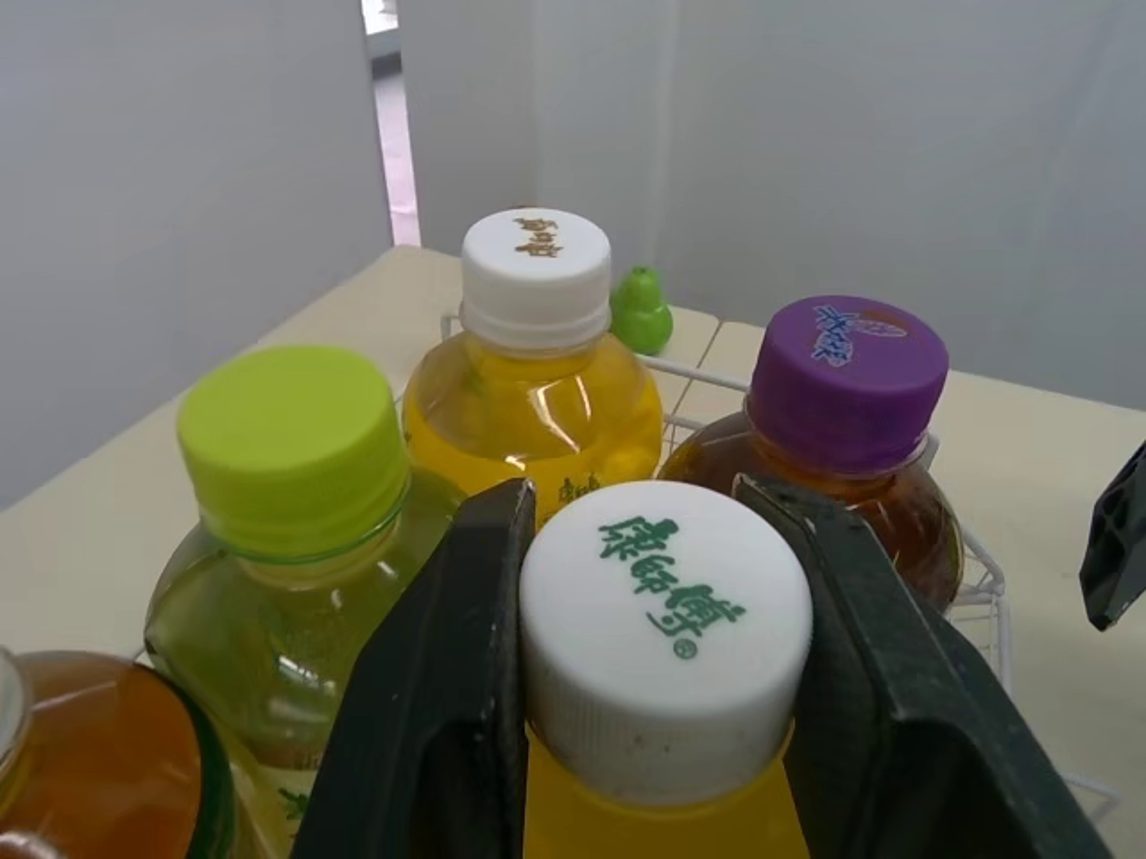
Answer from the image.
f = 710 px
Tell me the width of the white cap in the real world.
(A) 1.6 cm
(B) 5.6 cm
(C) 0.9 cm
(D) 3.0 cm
D
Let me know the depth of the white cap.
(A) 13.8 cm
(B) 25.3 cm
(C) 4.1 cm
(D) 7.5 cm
A
